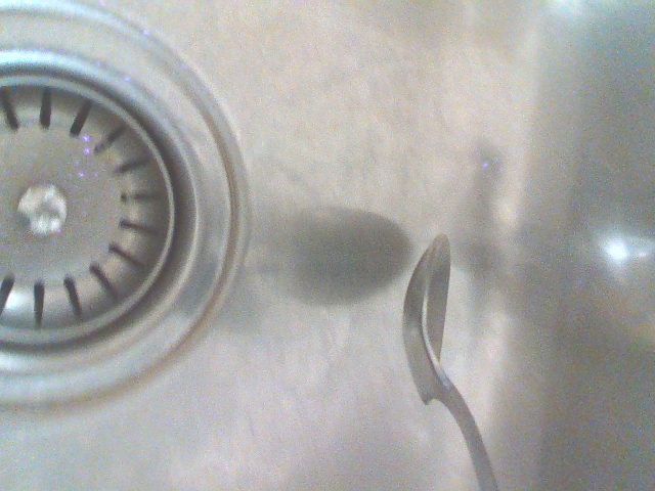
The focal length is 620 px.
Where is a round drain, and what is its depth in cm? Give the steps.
Position in the image: (92, 219)
Endpoints: (122, 23), (122, 383)
Size in pixels = 383 − 23 = 360 px
Real size ≈ 11.2 cm
Distance from the camera = focal length × real size ÷ size in pixels = 620 × 11.2 ÷ 360 = 19.3 cm
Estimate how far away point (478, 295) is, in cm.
23.9
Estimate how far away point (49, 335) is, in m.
0.197
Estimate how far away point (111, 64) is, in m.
0.191
